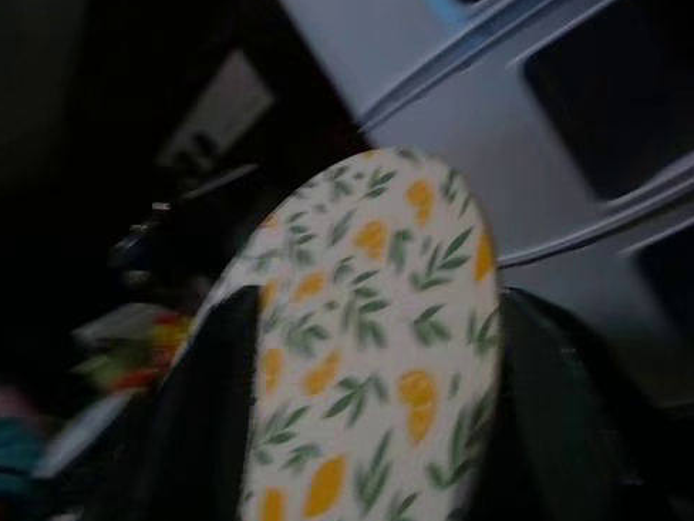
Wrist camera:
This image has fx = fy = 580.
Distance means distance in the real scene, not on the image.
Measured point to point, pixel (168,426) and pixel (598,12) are twenty-five centimetres apart.
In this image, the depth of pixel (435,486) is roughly thirteen centimetres.
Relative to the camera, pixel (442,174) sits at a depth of seventeen centimetres.
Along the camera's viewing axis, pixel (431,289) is sixteen centimetres out.
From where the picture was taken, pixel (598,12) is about twenty-four centimetres away.
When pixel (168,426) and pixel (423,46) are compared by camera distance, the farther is pixel (423,46).
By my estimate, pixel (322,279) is twenty-one centimetres from the camera.
